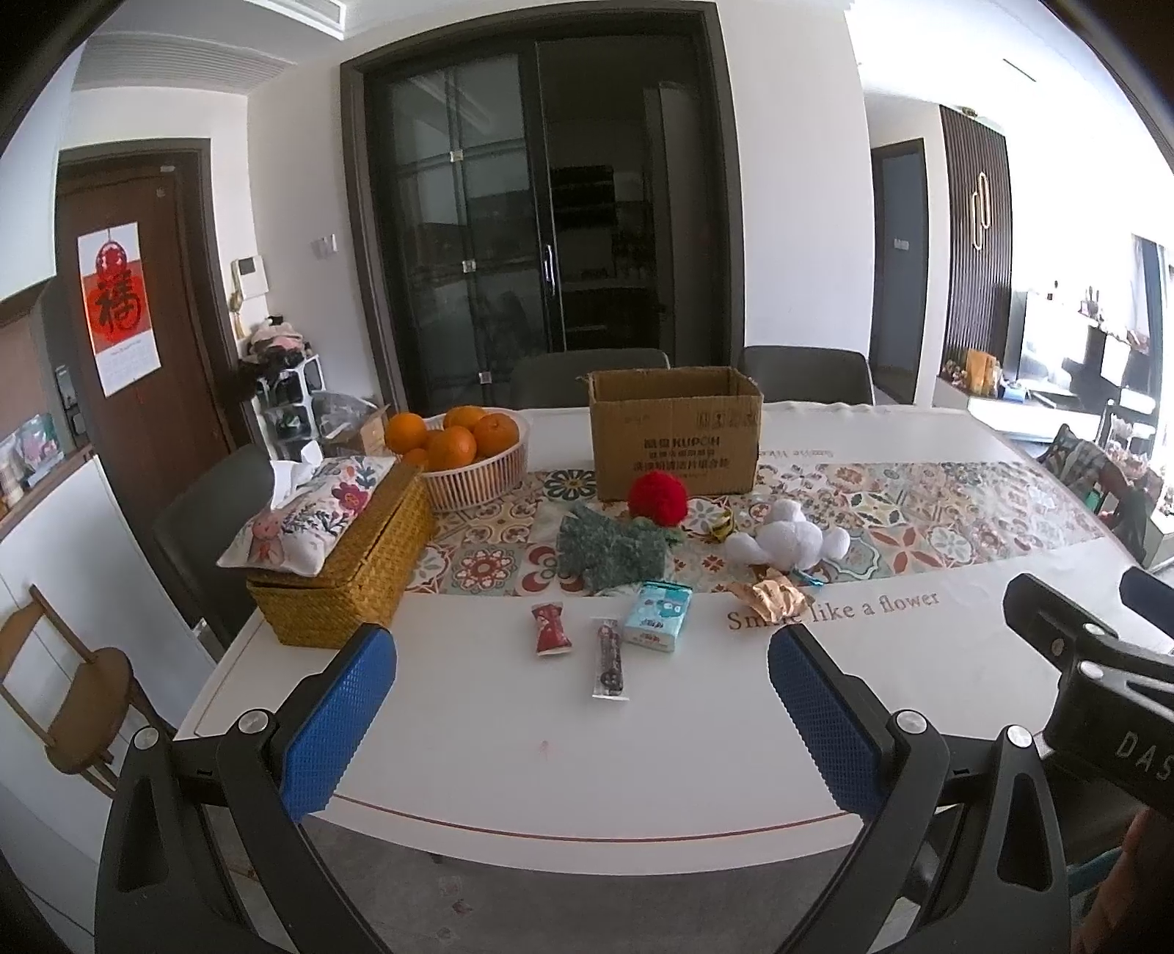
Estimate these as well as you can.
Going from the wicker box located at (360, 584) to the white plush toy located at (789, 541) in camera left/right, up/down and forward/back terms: 17.9 in right, 1.5 in up and 2.0 in forward.
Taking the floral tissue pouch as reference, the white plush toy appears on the right side in the photo.
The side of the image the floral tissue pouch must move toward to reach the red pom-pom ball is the right.
